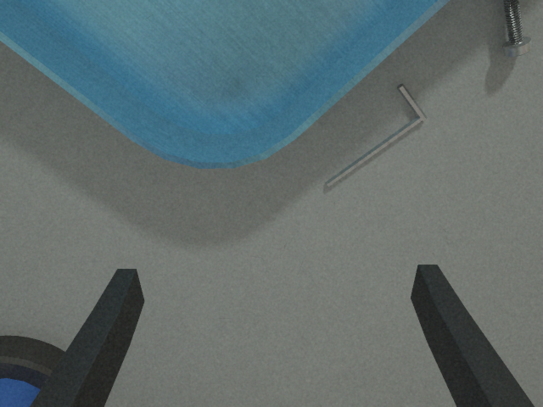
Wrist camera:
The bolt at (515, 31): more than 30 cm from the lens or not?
No

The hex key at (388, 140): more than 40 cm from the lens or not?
No

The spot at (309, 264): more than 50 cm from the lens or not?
No

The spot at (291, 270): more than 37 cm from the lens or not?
No

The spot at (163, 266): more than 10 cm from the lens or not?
Yes

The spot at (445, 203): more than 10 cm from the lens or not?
Yes

